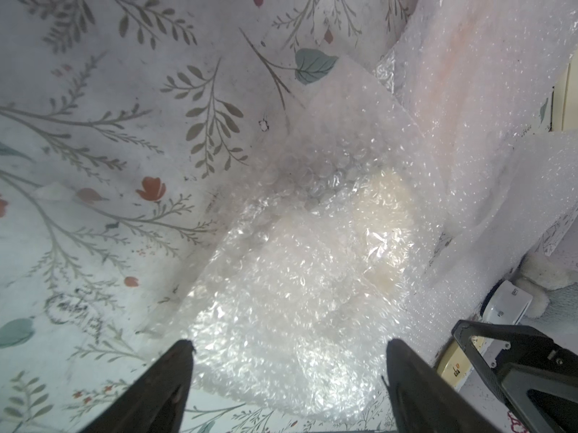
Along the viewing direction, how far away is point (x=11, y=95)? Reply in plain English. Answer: Point (x=11, y=95) lies at roughly 0.091 metres from the camera.
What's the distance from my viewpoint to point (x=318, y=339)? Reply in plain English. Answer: Looking through the camera, point (x=318, y=339) is about 0.161 metres away.
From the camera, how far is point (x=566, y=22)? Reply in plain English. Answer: The distance from the camera to point (x=566, y=22) is 0.183 metres.
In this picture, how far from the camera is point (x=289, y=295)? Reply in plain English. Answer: Point (x=289, y=295) sits 0.143 metres from the camera.
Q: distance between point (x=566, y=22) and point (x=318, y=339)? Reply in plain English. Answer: The 3D distance between point (x=566, y=22) and point (x=318, y=339) comes to 0.296 metres.
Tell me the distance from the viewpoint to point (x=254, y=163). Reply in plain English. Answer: Point (x=254, y=163) is at a depth of 0.142 metres.
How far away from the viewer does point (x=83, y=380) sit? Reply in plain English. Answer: From the viewpoint of this photo, point (x=83, y=380) is 0.139 metres away.
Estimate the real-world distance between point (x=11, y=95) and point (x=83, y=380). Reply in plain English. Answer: In the real scene, point (x=11, y=95) and point (x=83, y=380) are separated by 0.137 metres, point to point.
